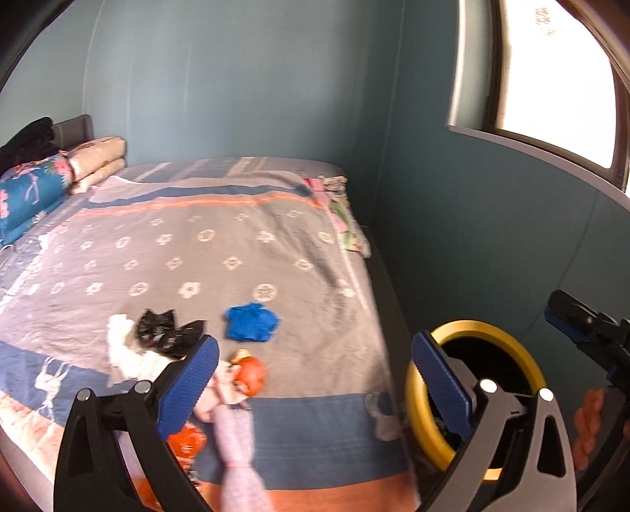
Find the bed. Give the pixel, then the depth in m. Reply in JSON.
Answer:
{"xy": [221, 252], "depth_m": 0.544}

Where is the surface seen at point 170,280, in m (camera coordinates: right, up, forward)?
(-0.316, -0.027, 0.461)

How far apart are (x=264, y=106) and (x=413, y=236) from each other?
4.154ft

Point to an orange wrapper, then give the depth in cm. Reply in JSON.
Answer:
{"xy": [187, 441], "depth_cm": 18.9}

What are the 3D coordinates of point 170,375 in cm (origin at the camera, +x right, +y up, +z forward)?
(-5.4, -4.0, 7.2)

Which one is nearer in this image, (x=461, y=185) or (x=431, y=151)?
(x=461, y=185)

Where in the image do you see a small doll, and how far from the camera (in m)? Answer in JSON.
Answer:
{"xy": [248, 374], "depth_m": 0.279}

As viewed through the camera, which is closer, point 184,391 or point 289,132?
point 184,391

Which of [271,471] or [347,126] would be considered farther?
[347,126]

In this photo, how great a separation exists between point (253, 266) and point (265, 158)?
126.6 centimetres

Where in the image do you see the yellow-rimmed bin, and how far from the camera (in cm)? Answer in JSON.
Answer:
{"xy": [473, 329], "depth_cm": 33.5}

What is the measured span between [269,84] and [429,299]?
62.31 inches

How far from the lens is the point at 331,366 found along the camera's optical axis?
0.34 m

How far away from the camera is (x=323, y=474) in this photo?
20.5cm

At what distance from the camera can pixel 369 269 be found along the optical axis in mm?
1375

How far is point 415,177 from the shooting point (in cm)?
104.4

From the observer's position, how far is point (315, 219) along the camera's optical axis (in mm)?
657

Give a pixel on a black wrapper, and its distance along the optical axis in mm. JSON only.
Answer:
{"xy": [167, 333], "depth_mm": 324}

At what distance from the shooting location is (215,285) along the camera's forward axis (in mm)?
465

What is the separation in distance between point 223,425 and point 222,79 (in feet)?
6.07

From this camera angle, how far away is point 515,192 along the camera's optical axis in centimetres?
42.5

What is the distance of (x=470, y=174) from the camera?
61.7cm
